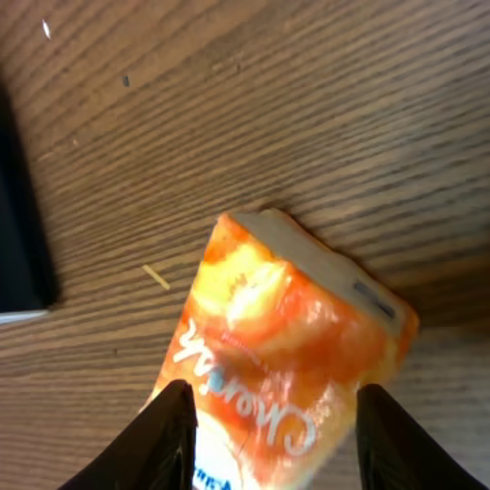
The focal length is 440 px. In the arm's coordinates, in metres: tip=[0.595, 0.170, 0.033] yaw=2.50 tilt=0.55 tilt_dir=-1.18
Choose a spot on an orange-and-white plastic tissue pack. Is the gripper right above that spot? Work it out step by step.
Orange-and-white plastic tissue pack: at (296, 331)
Spot straight below the gripper: (310, 382)
Offset right in the image ≈ -0.004 m
Offset up in the image ≈ 0.012 m
Image right, in the arm's axes = (cos(yaw), sin(yaw)) = (cos(2.50), sin(2.50)) = (-0.801, 0.598)
Image up, in the arm's axes = (-sin(yaw), cos(yaw)) = (-0.598, -0.801)
Move = offset right × image right + offset up × image up = -0.004 × (-0.801, 0.598) + 0.012 × (-0.598, -0.801) = (-0.004, -0.012) m
New position = tip + move = (0.595, 0.170) + (-0.004, -0.012) = (0.591, 0.158) m
Length of the move = √((-0.004)² + (-0.012)²) = 0.013 m
Lined up (within 0.02 m)? 0.013 < 0.02, so yes
